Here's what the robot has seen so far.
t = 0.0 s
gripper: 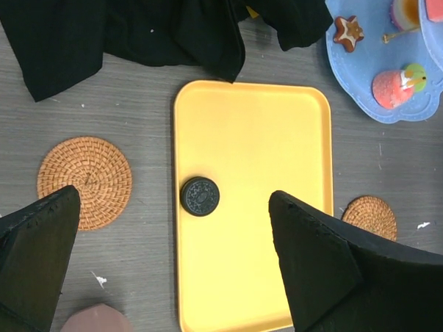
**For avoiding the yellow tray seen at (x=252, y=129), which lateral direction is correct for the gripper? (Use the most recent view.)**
left

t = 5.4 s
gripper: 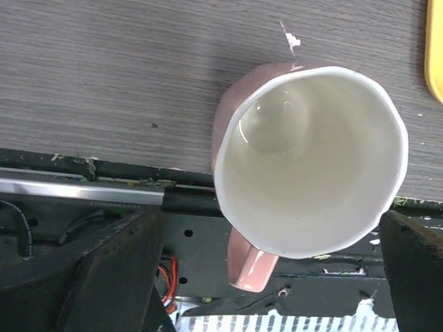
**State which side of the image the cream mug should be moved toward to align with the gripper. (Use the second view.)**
left

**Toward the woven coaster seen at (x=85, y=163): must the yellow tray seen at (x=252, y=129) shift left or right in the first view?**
left

